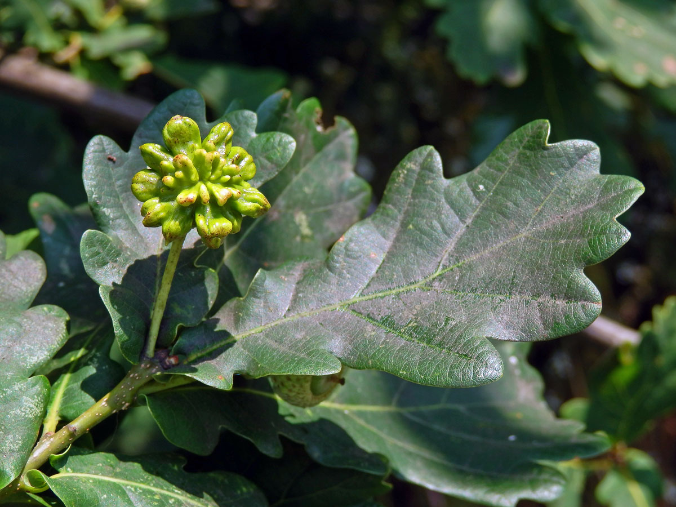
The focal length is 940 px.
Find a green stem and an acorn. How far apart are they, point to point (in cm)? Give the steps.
Green stem: pixel (163, 295), depth ≈ 18.5 cm
Acorn: pixel (306, 387), depth ≈ 19.9 cm
Offset across the image ≈ 3.4 cm
Depth offset = 19.9 − 18.5 = 1.4 cm
Total distance = √(offset across the image² + depth offset²) = √(3.4² + 1.4²) = 3.7 cm
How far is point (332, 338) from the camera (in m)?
0.187
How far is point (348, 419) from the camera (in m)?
0.223
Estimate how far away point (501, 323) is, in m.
0.182
